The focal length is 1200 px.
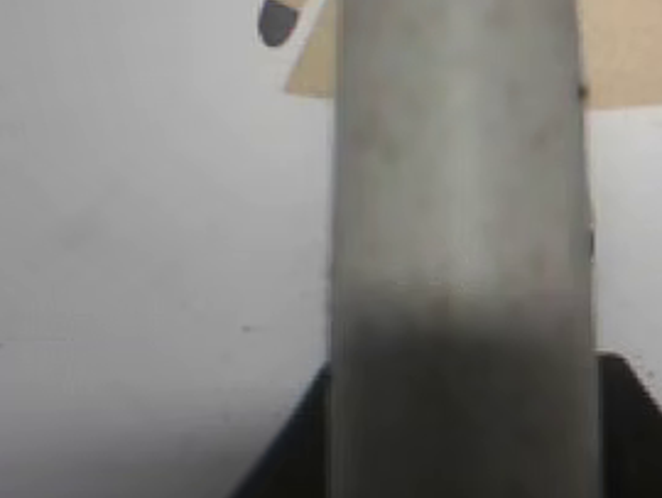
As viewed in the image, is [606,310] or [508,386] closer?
[508,386]

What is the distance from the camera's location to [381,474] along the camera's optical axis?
0.085 meters

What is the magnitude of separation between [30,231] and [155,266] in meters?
0.017

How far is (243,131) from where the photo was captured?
6.30 inches

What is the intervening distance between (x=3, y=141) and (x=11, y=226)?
1.1 centimetres

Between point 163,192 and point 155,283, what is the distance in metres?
0.012

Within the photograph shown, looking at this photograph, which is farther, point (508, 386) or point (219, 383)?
point (219, 383)

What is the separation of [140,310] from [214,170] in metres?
0.021

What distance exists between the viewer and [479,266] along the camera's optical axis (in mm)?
85

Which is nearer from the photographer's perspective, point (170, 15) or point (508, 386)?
point (508, 386)

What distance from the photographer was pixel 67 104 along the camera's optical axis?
0.164 meters

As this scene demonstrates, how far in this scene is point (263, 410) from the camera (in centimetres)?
16.0

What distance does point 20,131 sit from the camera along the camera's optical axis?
166mm

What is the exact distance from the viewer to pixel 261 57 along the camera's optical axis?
159 millimetres

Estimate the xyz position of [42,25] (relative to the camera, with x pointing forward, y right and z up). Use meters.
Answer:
(0.165, -0.037, 0.029)

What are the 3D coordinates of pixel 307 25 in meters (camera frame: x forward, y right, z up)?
(0.158, -0.003, 0.029)

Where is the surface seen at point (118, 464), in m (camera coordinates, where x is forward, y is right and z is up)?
(0.164, -0.027, -0.028)

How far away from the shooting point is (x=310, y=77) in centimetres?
15.8

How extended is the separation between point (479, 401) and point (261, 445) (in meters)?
0.081

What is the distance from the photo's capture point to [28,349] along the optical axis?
0.545ft
